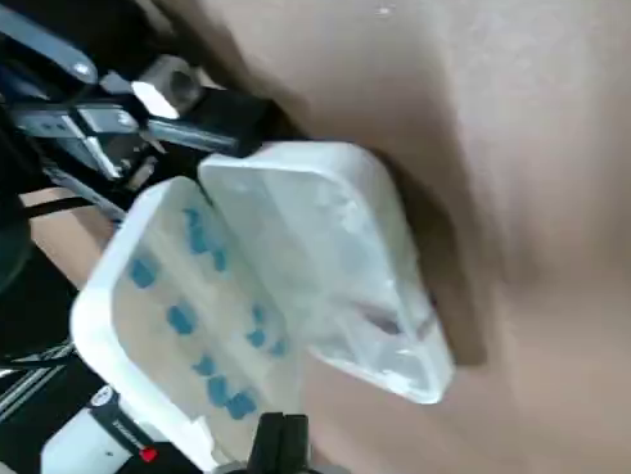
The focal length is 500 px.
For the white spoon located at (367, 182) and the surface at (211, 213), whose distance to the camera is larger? I can't see the white spoon here.
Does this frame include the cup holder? nope
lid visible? yep
